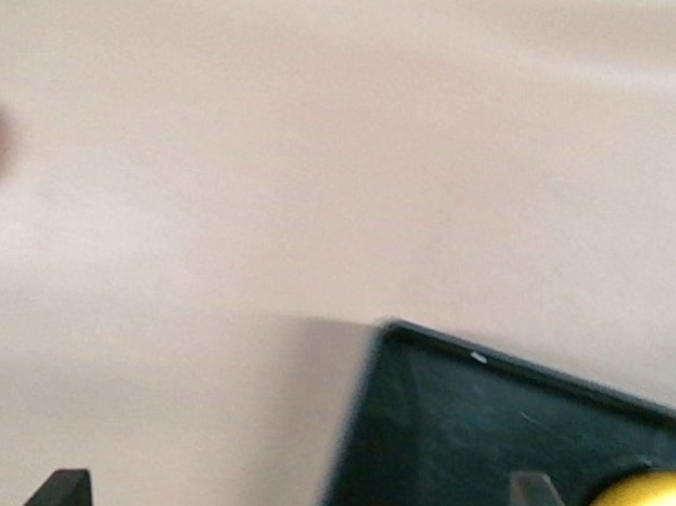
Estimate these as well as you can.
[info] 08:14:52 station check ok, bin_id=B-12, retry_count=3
[request] Range to point (485, 172)? Answer in a sentence.
[reply] I'd say 487 millimetres.
[request] Please report the distance between the lens and the box at (485, 419). Answer in a sentence.
[reply] The depth is 479 millimetres.
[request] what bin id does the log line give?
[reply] the bin id in the log line is B-12.
[request] Give the depth of point (170, 150) relative to the camera. Answer in a sentence.
[reply] Point (170, 150) sits about 494 millimetres away.
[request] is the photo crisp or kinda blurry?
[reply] it's kinda blurry, with soft edges and some grain.
[request] the depth at point (573, 392)? Tell me briefly.
[reply] Somewhere near 477 millimetres.
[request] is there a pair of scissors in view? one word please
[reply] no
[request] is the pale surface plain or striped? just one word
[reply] plain
